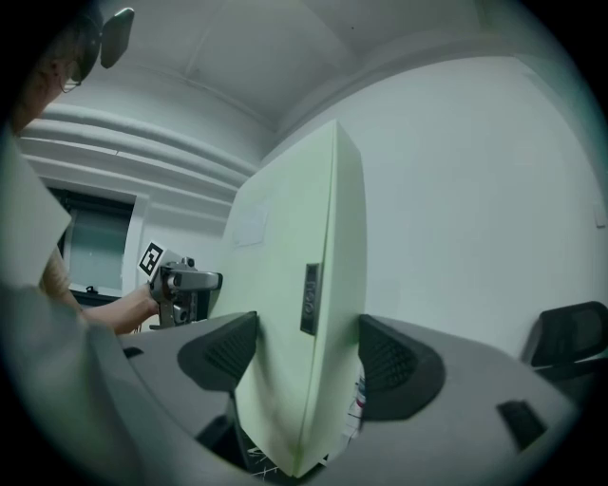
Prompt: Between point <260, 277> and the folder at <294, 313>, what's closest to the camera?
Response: folder at <294, 313>

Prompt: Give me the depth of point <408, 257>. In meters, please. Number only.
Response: 0.422

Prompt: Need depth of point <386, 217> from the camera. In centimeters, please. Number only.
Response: 50.3

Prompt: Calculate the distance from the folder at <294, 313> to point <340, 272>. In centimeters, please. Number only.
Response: 3.5

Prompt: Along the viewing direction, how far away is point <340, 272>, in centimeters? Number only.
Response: 7.9

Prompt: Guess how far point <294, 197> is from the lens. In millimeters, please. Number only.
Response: 107

